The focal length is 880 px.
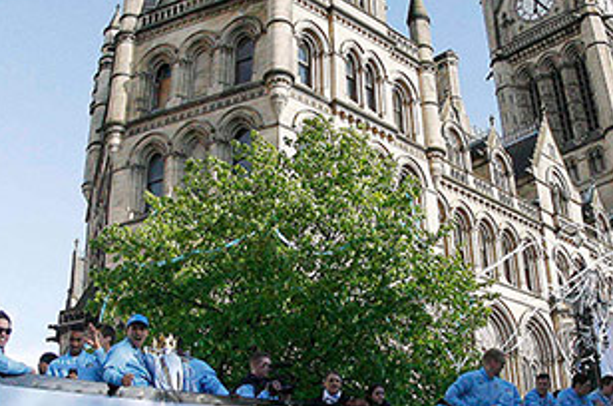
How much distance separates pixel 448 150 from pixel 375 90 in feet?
20.0

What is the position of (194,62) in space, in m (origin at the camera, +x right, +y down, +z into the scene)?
(-3.85, -4.87, 31.72)

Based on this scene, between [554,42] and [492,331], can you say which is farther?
[554,42]

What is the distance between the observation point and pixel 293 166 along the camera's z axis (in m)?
21.9

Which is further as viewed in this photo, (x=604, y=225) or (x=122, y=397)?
(x=604, y=225)

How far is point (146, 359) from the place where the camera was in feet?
27.4

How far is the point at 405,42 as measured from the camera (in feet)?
112

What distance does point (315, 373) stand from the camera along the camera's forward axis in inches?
745

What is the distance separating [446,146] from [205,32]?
10.7m

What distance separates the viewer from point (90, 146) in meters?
37.2

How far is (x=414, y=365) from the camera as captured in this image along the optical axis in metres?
19.2

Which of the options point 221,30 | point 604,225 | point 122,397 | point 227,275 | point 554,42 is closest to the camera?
point 122,397

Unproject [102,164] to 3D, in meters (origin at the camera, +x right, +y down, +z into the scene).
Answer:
(-7.25, -1.36, 32.81)

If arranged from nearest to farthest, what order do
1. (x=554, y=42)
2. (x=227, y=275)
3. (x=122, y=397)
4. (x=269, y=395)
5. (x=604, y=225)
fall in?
(x=122, y=397) < (x=269, y=395) < (x=227, y=275) < (x=604, y=225) < (x=554, y=42)

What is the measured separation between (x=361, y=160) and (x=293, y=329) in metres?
5.44

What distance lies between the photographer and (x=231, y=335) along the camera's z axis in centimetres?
1932

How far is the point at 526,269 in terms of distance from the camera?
3901 centimetres

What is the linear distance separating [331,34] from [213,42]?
4096 millimetres

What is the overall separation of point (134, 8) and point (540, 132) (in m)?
22.0

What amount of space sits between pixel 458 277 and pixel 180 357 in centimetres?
1297

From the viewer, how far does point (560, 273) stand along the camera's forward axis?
40634mm

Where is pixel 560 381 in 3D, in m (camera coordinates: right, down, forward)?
(10.78, 7.55, 36.26)
